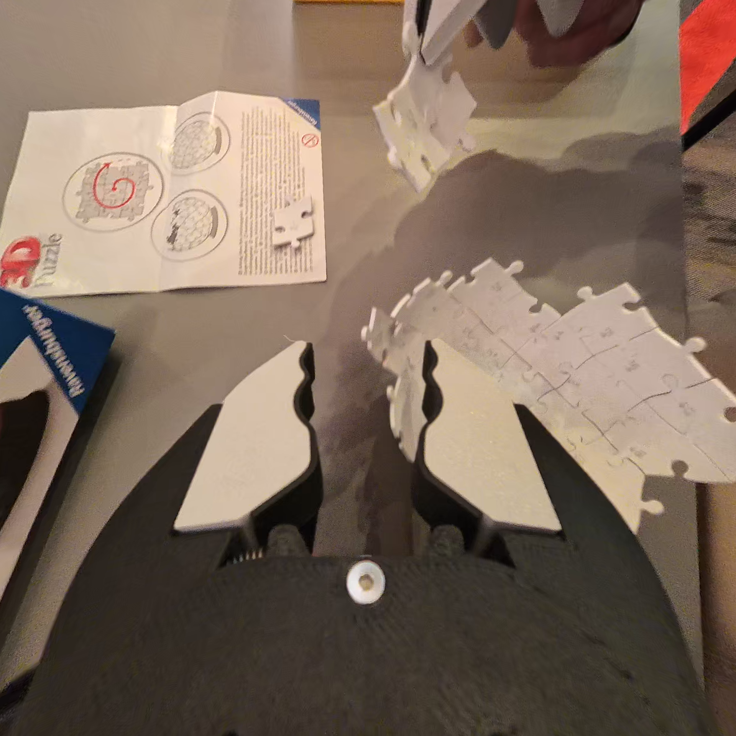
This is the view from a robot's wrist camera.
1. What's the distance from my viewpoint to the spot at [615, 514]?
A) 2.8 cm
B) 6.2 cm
B) 6.2 cm
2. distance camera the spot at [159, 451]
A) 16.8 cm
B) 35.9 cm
A) 16.8 cm
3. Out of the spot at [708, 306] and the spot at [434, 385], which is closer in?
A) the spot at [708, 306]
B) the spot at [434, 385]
B) the spot at [434, 385]
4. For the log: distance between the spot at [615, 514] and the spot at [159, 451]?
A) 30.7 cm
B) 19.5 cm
B) 19.5 cm
